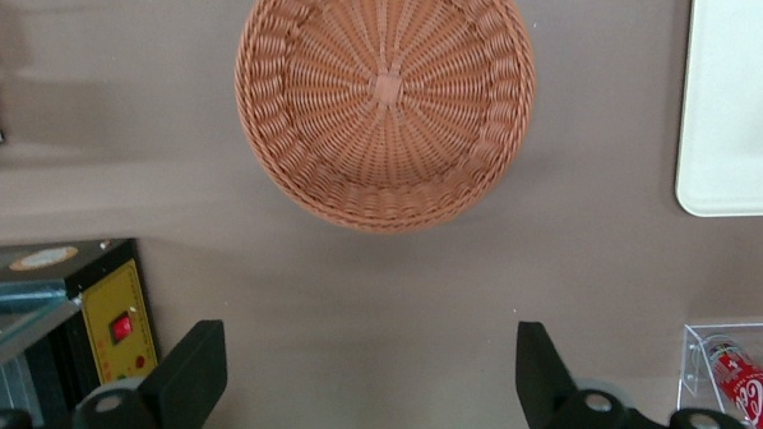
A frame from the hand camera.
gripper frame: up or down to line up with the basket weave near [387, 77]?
up

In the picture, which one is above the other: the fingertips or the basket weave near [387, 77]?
the basket weave near [387, 77]

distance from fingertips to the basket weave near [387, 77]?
~389mm

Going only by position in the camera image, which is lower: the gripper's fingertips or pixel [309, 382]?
pixel [309, 382]

